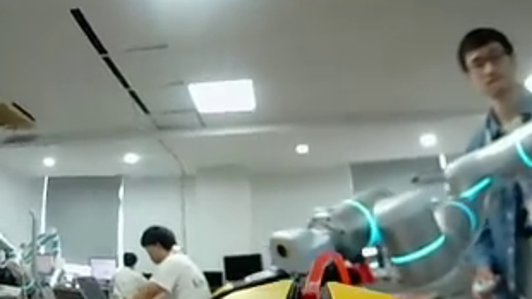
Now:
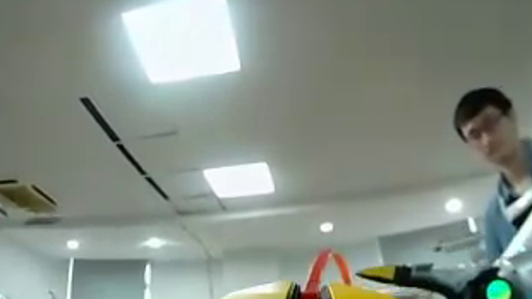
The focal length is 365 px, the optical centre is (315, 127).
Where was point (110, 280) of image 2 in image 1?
[85, 198]
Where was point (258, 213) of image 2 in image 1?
[236, 131]
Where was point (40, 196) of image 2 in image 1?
[19, 113]
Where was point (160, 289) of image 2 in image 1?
[133, 205]
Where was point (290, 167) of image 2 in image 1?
[275, 88]
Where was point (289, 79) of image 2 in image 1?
out of view
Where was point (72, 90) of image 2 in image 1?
[62, 2]
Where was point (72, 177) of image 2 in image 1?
[54, 92]
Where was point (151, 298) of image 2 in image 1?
[124, 214]
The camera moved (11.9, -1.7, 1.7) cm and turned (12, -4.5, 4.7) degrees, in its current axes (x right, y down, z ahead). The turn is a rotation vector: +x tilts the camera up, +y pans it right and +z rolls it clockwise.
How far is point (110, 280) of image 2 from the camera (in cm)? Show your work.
Same point in image 1: (85, 198)
Lens distortion: too large to triangulate
Depth by eye ≈ 474.5 cm
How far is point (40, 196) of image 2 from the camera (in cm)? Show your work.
Same point in image 1: (19, 113)
Lens distortion: too large to triangulate
Depth by eye ≈ 317.4 cm
